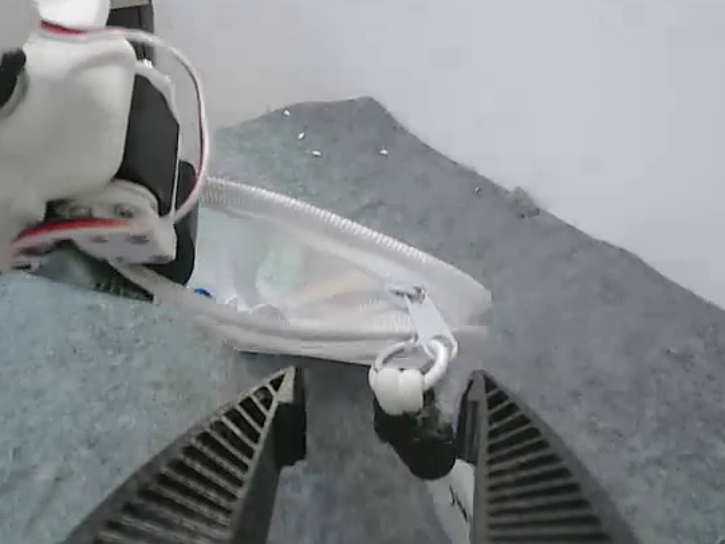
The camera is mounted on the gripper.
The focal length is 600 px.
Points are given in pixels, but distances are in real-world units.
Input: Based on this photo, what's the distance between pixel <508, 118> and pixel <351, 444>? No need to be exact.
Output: 32 cm
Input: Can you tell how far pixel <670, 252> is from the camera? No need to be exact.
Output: It's 44 cm away.
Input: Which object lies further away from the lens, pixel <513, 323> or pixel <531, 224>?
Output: Pixel <531, 224> is more distant.
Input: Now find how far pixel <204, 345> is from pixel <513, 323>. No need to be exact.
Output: 20 cm or so.
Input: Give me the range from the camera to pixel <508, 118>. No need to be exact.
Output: Its depth is about 52 cm.
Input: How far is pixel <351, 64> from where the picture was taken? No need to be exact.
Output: I'd estimate 66 cm.
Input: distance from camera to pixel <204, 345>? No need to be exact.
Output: It's roughly 37 cm from the lens.
